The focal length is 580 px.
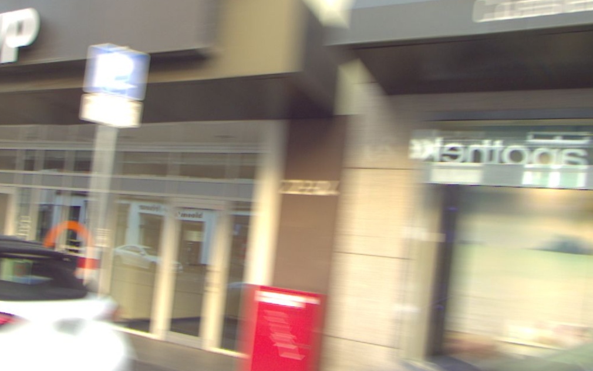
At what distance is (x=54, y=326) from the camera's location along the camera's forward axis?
339 centimetres

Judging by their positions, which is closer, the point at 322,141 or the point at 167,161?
the point at 322,141

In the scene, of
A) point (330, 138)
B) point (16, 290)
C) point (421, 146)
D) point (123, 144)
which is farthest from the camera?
point (123, 144)

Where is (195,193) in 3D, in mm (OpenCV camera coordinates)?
(-1570, 109, 8921)

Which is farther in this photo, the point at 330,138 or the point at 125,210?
the point at 125,210

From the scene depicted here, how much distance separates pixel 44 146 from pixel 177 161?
2928 millimetres

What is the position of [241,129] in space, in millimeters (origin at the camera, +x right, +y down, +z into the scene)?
(-709, -666, 7354)

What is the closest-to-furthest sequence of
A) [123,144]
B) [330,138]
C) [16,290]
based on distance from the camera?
[16,290] < [330,138] < [123,144]

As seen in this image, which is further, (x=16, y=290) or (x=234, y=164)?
(x=234, y=164)

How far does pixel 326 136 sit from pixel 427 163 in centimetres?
116

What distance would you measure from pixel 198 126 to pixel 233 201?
1.64 metres

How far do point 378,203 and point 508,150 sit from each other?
1.34 metres

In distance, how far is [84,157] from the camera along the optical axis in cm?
1022

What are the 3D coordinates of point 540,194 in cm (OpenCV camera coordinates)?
(234, 11, 619)

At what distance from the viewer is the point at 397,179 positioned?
6.18 m

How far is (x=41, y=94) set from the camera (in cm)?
638

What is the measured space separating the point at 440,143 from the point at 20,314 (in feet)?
16.6

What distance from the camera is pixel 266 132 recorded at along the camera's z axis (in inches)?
293

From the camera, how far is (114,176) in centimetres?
944

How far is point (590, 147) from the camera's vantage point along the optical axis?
6.12 meters

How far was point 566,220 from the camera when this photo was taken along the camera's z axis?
6.10 meters

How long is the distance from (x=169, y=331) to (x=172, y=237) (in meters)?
2.01

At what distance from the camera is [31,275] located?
378cm
